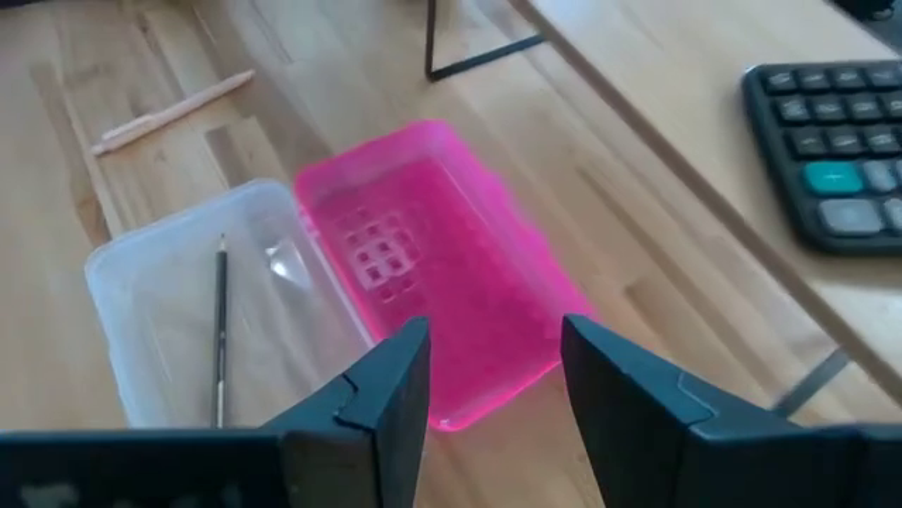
lateral correction for the dark pencil = left
forward gap from the jaw tips along the gripper's pointing direction to the dark pencil (m) = 0.219
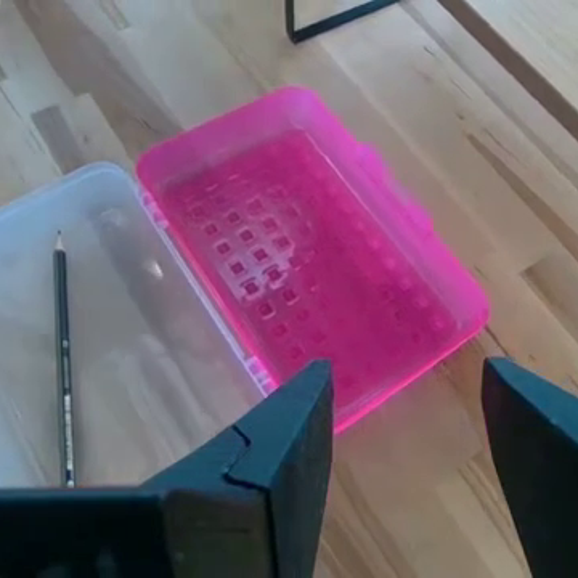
lateral correction for the dark pencil = left
forward gap from the jaw tips along the gripper's pointing direction to the dark pencil (m) = 0.227
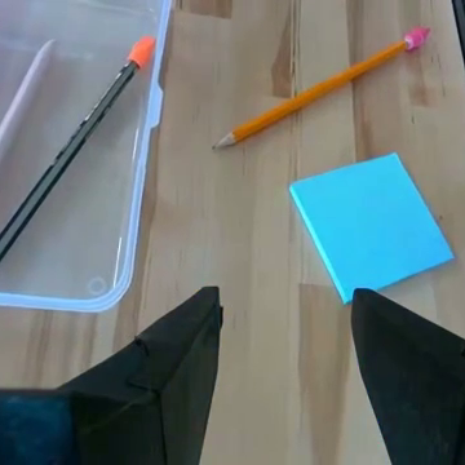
lateral correction for the orange pencil seen at column 412, row 43 = right
forward gap from the jaw tips along the gripper's pointing direction to the orange pencil seen at column 412, row 43 (m) = 0.239
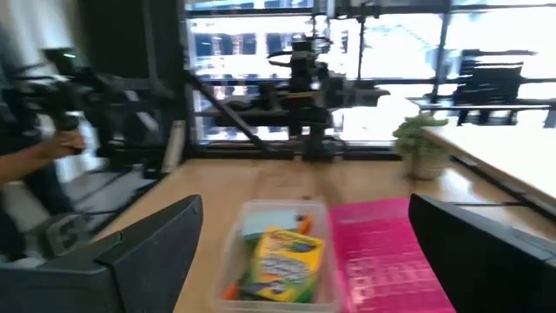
forward gap from the jaw tips along the gripper's pointing direction to the yellow-green crayon box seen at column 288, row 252 (m) = 0.168
